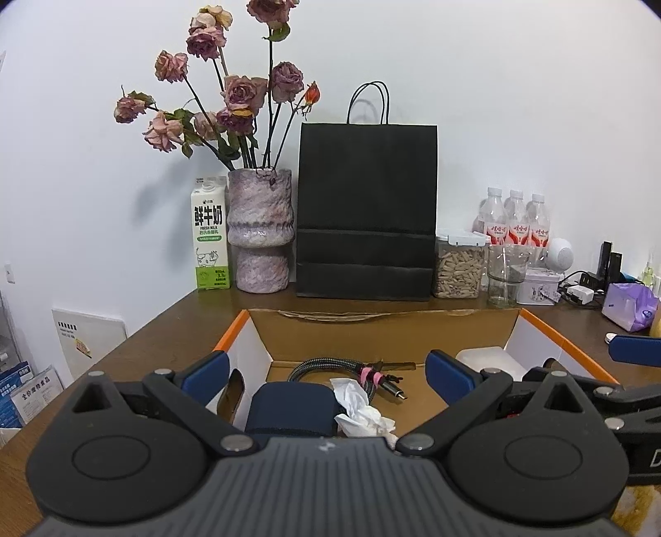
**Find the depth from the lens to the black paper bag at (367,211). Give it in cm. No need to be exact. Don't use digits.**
Fifty-five centimetres

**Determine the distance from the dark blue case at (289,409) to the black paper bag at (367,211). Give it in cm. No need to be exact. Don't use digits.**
Forty centimetres

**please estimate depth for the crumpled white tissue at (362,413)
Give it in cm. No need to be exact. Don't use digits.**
Twenty-one centimetres

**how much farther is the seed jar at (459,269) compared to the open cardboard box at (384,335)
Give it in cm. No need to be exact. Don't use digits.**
Twenty-two centimetres

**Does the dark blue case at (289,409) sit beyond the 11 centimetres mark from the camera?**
Yes

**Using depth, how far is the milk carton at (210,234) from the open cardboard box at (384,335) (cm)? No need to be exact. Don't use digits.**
Forty-three centimetres

